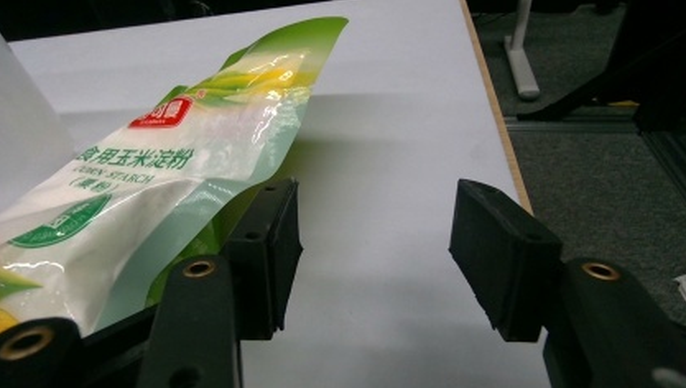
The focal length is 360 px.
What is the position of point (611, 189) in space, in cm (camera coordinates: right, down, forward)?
(67.7, -1.0, 89.3)

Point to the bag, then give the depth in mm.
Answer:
(160, 186), 122 mm

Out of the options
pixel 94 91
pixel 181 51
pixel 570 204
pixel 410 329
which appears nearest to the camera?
pixel 410 329

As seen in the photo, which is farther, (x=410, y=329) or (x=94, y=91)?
(x=94, y=91)

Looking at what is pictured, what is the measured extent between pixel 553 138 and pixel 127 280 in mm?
1180

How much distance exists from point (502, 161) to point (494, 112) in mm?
43

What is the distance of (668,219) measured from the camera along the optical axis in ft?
2.672

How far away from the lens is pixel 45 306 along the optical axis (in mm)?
107

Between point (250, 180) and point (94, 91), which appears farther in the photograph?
point (94, 91)

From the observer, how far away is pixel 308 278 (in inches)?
5.75

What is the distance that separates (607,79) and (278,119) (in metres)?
1.156

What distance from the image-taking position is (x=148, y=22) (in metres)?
1.383

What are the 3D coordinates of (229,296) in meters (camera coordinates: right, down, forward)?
(-0.019, 0.018, 0.061)

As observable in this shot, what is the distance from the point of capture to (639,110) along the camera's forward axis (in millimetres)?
1012

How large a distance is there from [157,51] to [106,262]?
0.302m

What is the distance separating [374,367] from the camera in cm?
11.9

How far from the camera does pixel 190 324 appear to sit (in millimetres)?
55

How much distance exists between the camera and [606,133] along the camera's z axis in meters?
1.030
